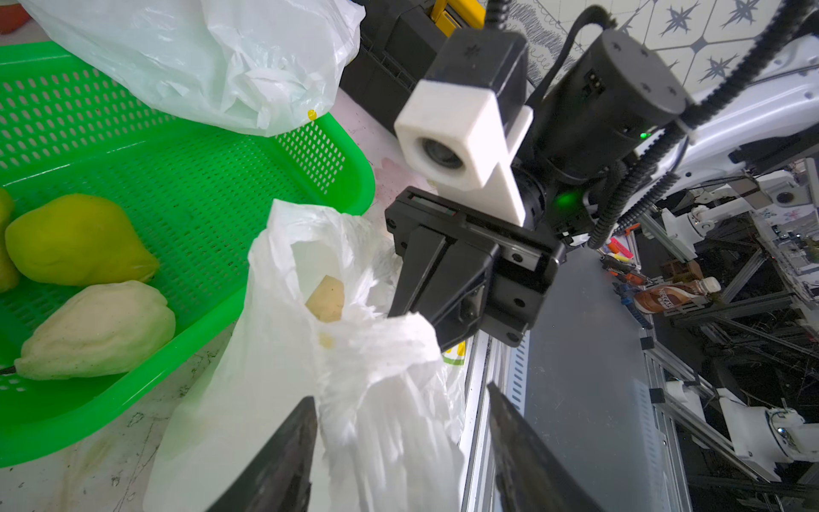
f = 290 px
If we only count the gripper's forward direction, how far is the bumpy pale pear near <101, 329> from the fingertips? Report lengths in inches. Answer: Around 3.9 in to go.
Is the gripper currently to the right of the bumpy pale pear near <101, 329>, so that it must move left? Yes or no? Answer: yes
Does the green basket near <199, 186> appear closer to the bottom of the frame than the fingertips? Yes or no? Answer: No.
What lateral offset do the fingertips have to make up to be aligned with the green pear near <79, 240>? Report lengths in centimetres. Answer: Estimate: 25.1 cm to the left.
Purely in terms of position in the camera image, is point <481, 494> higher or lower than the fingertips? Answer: Point <481, 494> is lower in the camera image.
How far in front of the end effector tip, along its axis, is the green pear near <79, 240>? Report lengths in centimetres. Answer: Roughly 14.0 cm.
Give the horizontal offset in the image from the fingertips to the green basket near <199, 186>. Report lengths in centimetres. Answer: Probably 24.5 cm to the left.
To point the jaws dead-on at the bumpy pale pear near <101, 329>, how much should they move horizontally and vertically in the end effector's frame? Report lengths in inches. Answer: Shift 8.7 in to the left and 2.2 in down.
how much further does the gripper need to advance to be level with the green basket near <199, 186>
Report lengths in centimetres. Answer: Roughly 27.8 cm ahead of the tips.
